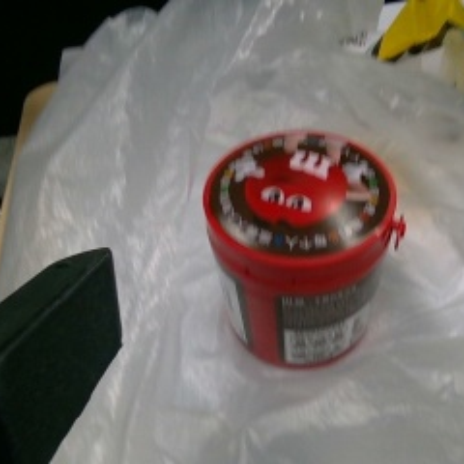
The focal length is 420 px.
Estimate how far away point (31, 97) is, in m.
0.37
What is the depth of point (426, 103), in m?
0.28
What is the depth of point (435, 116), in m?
0.28
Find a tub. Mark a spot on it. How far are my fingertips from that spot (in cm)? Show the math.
Where the fingertips would meet: at (309, 256), depth ≈ 11.2 cm
Tub: at (302, 244), depth ≈ 12.5 cm
Forward = object depth − fingertip depth = 12.5 − 11.2 = 1.3 cm
Right of the fingertips ≈ -0.1 cm
Down from the fingertips ≈ -0.3 cm
Distance = √(forward² + right² + down²) = √(1.3² + (-0.1)² + (-0.3)²) = 1.3 cm
